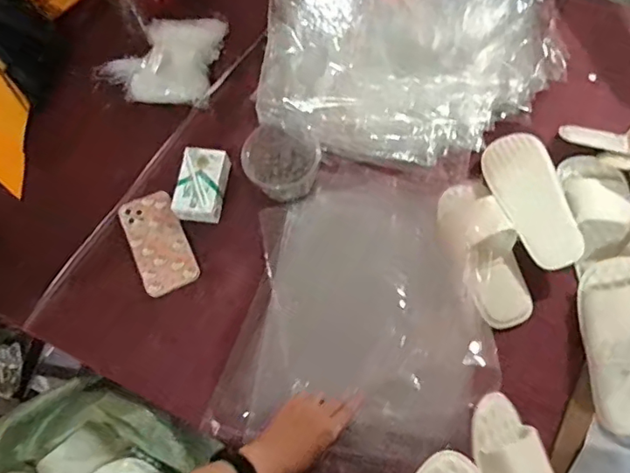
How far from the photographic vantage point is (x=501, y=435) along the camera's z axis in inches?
21.79

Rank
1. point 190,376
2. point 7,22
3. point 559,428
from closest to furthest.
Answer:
1. point 559,428
2. point 190,376
3. point 7,22

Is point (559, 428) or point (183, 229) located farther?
point (183, 229)

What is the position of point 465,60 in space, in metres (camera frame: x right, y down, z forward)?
(0.252, -0.293, 0.864)

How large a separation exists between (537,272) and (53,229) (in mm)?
802

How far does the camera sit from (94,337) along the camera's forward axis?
2.556ft

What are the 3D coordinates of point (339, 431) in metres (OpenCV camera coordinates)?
(0.029, 0.227, 0.600)

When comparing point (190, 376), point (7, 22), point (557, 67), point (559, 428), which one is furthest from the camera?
point (7, 22)

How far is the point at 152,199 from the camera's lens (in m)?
0.824

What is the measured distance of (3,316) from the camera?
945 mm

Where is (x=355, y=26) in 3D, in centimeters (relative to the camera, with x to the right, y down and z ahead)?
(7.2, -36.6, 92.1)

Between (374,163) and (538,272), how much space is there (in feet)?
0.960

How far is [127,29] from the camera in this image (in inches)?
37.47

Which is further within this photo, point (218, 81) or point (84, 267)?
point (218, 81)

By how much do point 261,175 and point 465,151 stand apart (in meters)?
0.318

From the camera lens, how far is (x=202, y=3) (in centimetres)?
105.3

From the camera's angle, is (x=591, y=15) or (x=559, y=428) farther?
(x=591, y=15)

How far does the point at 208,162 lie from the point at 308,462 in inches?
18.17

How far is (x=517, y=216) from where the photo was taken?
2.422 ft

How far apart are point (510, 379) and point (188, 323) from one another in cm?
47.4

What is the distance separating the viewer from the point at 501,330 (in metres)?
0.713

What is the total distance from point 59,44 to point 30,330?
536 millimetres

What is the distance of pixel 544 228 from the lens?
71.5 cm
